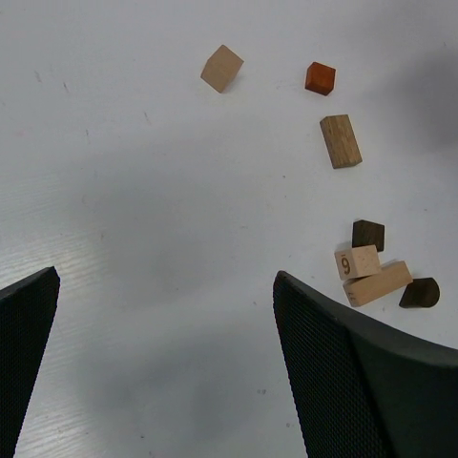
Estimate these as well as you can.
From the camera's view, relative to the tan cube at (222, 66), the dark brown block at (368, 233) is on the right.
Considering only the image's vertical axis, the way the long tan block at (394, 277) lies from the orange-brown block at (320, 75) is down.
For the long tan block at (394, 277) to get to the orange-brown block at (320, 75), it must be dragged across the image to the left.
